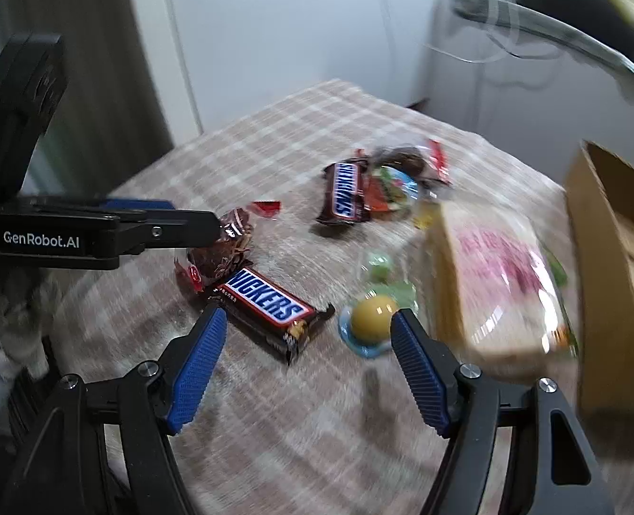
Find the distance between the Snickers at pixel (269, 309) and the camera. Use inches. about 5.8 inches
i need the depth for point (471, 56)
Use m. about 0.488 meters
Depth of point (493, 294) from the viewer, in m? about 0.130 meters
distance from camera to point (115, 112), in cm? about 30.3 centimeters
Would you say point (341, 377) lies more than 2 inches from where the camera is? yes
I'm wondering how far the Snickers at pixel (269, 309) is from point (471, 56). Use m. about 0.708 meters
